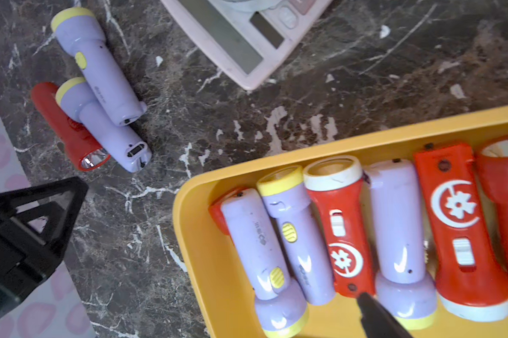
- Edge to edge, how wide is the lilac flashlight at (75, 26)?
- 0.04 m.
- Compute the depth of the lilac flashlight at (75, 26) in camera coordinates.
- 0.31 m.
